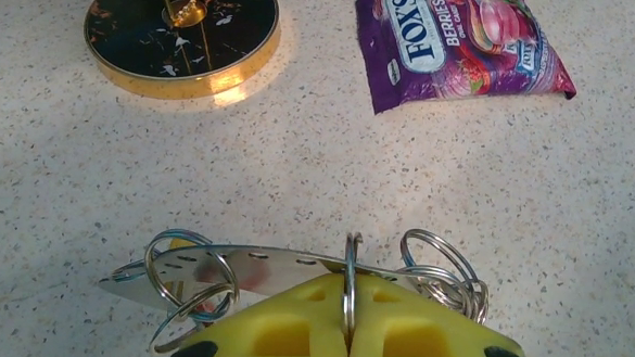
the purple snack packet distance (gripper tips): 11 in
left or right the metal strip: Left
depth at the metal strip: 4 in
